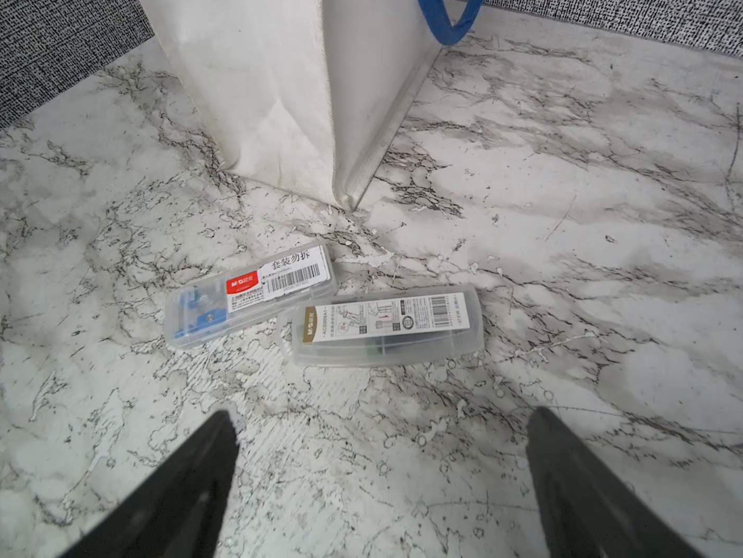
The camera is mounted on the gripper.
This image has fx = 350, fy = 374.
1. How much left-right adjustment before the fingers are lined up with the bag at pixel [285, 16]? No need to be exact.
left 61 mm
2. Along the gripper frame's vertical axis, how far is the bag from where the gripper points? No need to be exact.
up 103 mm
3. distance from camera to the bag? No need to be exact.
about 219 mm
